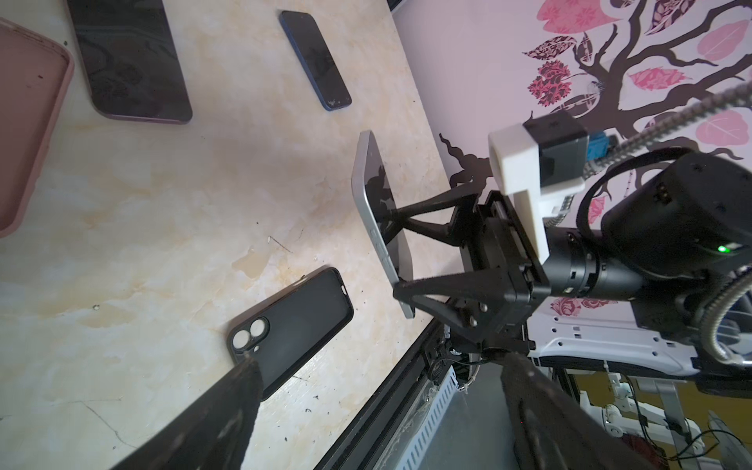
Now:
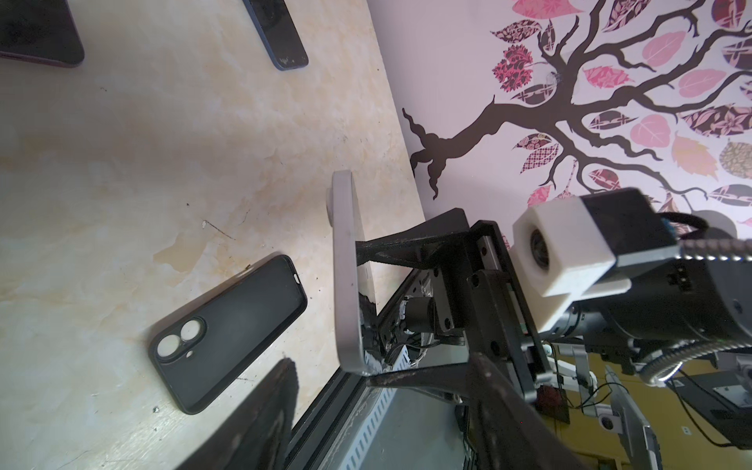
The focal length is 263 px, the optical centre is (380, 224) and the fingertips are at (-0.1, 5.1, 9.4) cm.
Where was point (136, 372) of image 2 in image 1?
[217, 359]
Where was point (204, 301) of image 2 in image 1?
[268, 303]
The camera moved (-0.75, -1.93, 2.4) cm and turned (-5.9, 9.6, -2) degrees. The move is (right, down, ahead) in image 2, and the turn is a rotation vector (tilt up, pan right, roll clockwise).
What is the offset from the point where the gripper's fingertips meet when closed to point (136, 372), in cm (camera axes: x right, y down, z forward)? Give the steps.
In image 1: (217, 359)
Lens distortion: small
Without the rotation = (217, 359) rotated by (5.9, -9.6, 2) degrees = (154, 334)
Parallax in y = 334 − 372 = -38 px
Pixels from centre = 334 − 224 = 110 px
Depth = (focal length × move down − pixels from centre × move ahead) / parallax = (263 × (-1.93) − 110 × 2.4) / (-38) = (-507.59 − 264) / (-38) = -771.59 / (-38) = 20.3 cm
Right of the camera ≈ -18.9 cm
Down from the camera ≈ 10.7 cm
From the fingertips = (right, down, depth) − fingertips = (-18.9, 10.7, 20.3) − (-0.1, 5.1, 9.4) = (-18.8, 5.6, 10.9) cm
Between the fingers? no
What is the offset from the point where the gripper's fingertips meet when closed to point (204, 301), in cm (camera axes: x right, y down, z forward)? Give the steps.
In image 1: (268, 303)
Lens distortion: small
Without the rotation = (268, 303) rotated by (5.9, -9.6, 2) degrees = (213, 275)
Parallax in y = 275 − 301 = -26 px
Pixels from centre = 275 − 224 = 51 px
Depth = (focal length × move down − pixels from centre × move ahead) / parallax = (263 × (-1.93) − 51 × 2.4) / (-26) = (-507.59 − 122.4) / (-26) = -629.99 / (-26) = 24.2 cm
Right of the camera ≈ -16.2 cm
Down from the camera ≈ 6.6 cm
From the fingertips = (right, down, depth) − fingertips = (-16.2, 6.6, 24.2) − (-0.1, 5.1, 9.4) = (-16.1, 1.5, 14.8) cm
Between the fingers? no
